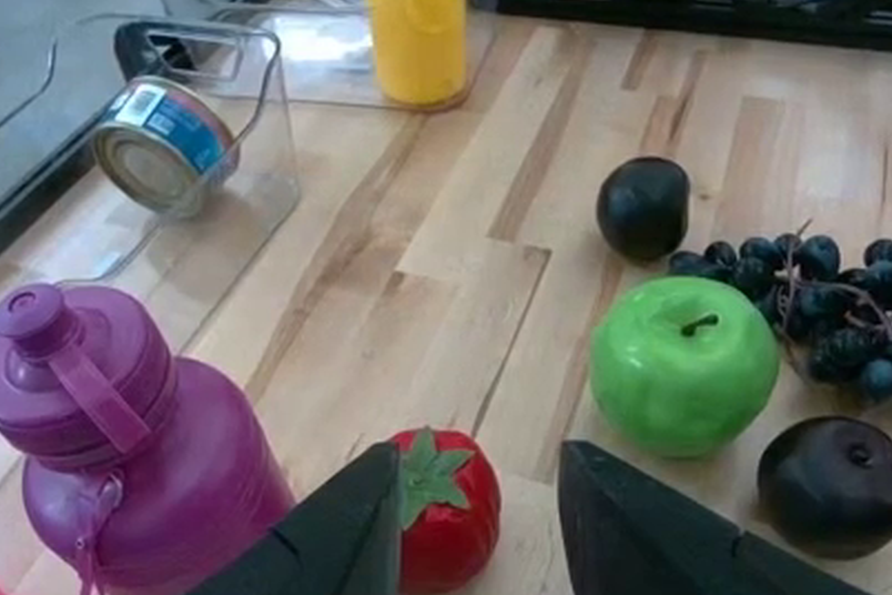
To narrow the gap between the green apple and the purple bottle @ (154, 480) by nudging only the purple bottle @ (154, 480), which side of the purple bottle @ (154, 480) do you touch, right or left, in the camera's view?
left

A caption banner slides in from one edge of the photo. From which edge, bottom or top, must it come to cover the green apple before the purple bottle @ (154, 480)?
top

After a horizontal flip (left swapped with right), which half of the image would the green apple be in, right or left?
left

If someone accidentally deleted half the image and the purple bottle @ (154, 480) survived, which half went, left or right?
right

